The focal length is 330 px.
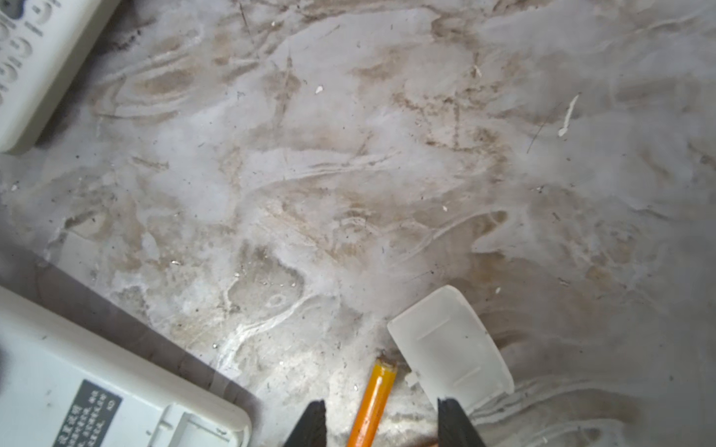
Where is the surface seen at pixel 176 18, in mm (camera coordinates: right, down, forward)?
(-85, -90, 165)

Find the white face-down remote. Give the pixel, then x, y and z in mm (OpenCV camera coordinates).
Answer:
(70, 386), at (-118, 63, 145)

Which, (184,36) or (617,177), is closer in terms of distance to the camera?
(617,177)

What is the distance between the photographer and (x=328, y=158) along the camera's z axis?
0.152 meters

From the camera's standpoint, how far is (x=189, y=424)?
0.138m

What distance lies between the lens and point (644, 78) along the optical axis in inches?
5.27

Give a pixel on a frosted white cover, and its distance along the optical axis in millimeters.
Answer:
[450, 345], 139 millimeters

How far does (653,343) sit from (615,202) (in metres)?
0.058

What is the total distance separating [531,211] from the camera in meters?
0.138

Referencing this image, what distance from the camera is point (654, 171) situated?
13.2 centimetres

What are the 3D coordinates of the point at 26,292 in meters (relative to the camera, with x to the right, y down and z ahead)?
(-0.158, 0.031, 0.170)

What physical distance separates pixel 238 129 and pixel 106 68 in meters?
0.071

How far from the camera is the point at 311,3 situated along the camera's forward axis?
0.156 metres

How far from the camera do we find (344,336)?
0.148 meters

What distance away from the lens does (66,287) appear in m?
0.168

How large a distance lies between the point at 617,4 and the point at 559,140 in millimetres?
61

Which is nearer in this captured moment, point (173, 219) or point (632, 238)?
point (632, 238)

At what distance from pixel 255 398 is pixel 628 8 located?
0.751ft
